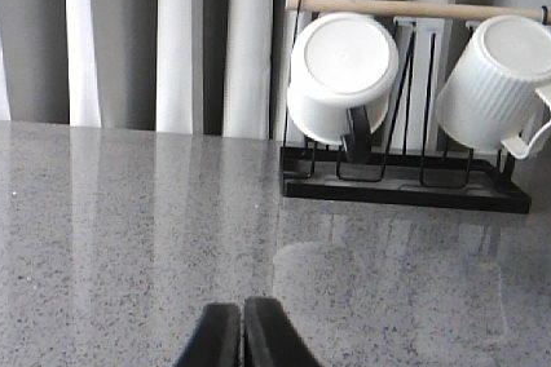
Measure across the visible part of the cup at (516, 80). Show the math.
True size ≈ 11.3 cm
Edges: (478, 150), (546, 28)
Apparent size = sqrt((546 - 478)^2 + (150 - 28)^2) = 140 px
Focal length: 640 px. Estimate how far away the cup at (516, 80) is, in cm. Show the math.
Depth = focal length * true size / apparent size = 640 * 11.3 / 140 = 51.7 cm
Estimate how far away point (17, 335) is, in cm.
34.6
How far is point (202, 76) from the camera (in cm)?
76.4
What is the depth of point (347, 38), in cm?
51.5
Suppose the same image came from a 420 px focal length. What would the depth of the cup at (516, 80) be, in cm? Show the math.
Depth = focal length * true size / apparent size = 420 * 11.3 / 140 = 33.9 cm
